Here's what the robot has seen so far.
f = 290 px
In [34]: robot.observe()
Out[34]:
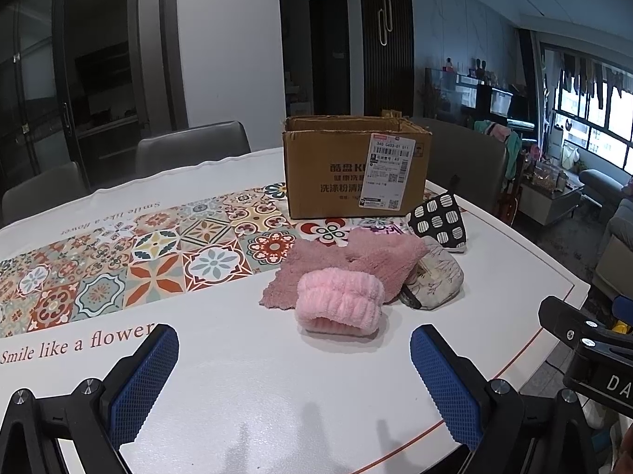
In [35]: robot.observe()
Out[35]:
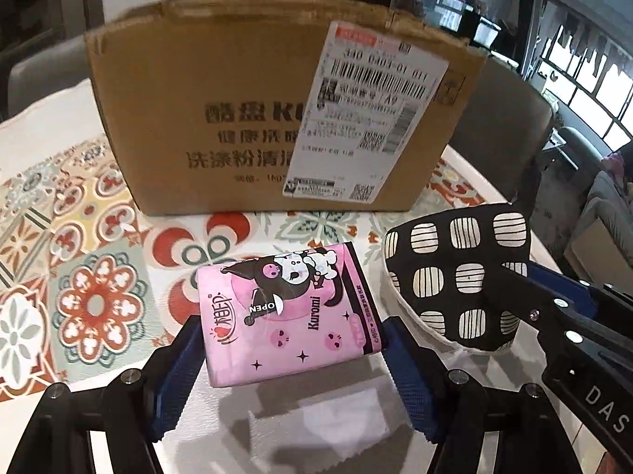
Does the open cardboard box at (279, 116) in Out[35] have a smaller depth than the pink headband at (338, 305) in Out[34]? yes
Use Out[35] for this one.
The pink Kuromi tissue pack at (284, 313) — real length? 2.8 inches
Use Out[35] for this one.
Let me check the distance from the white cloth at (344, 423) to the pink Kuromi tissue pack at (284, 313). 3.4 inches
